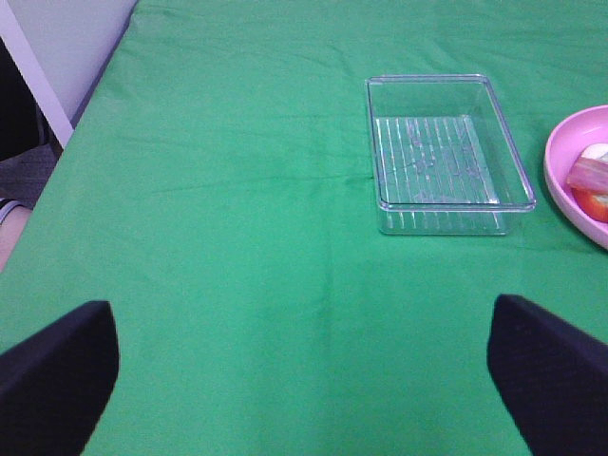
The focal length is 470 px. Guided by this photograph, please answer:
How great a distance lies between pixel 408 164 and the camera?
19.70 inches

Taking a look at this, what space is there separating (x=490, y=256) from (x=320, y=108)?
0.851 feet

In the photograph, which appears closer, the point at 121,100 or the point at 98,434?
the point at 98,434

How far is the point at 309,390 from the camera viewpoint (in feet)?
1.15

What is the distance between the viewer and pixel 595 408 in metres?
0.08

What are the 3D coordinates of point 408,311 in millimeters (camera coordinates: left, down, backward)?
(-89, 86, -391)

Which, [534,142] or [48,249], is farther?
[534,142]

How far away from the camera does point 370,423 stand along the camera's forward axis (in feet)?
1.10

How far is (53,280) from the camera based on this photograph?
41.4cm

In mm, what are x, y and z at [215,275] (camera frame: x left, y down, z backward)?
(77, 61, -415)

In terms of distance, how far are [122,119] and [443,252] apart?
1.282ft

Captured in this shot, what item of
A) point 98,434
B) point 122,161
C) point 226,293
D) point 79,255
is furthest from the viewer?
point 122,161

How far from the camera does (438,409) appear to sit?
34.1cm

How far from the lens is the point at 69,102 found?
0.58m

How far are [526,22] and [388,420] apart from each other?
0.60 meters

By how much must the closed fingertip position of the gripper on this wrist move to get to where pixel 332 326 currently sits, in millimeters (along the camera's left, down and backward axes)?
(-25, 65, -262)

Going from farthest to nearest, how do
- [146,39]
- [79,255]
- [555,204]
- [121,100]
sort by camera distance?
[146,39]
[121,100]
[555,204]
[79,255]

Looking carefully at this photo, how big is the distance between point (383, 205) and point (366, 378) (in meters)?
0.15

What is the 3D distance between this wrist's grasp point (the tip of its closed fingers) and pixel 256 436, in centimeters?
25.0

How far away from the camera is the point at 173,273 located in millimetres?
418

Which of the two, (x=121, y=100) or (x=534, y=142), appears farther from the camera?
(x=121, y=100)

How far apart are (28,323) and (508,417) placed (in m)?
0.38

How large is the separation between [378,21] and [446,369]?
51.4cm

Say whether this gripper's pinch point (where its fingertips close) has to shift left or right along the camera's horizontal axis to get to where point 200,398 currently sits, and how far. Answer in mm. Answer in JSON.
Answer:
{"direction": "left", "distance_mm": 75}

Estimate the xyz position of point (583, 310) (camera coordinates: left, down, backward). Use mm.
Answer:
(-231, 85, -389)

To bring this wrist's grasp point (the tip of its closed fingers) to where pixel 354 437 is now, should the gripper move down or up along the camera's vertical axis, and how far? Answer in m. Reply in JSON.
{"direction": "down", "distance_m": 0.129}

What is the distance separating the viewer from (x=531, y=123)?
0.54 m
